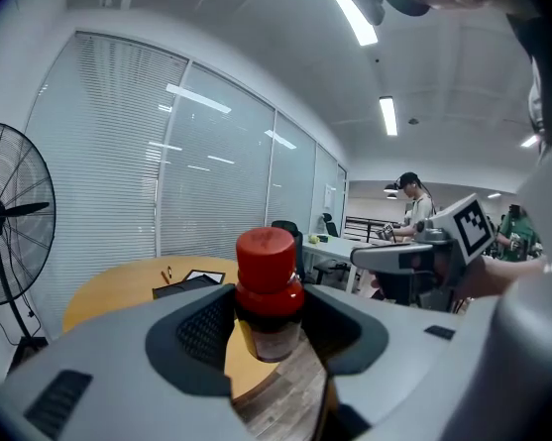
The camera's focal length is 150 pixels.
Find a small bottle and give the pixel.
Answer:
(269, 280)
